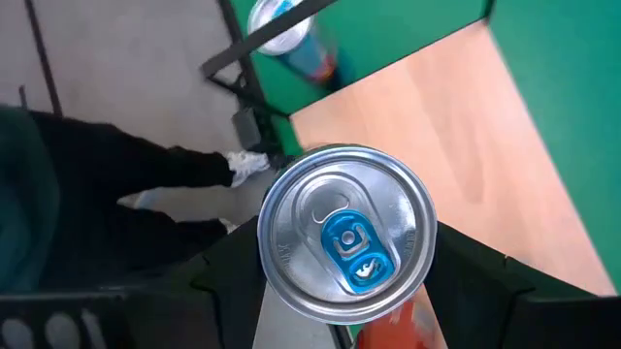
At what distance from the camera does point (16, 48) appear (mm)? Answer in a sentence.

Point (16, 48) sits about 1956 mm away.

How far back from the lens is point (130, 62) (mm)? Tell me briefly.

Roughly 1600 mm.

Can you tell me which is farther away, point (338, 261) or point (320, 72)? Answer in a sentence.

Point (320, 72), it's more distant.

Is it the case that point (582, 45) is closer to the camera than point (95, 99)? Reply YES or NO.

YES

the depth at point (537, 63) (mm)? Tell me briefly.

Approximately 287 mm.

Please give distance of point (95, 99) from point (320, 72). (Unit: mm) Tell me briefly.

Looks like 1858 mm.

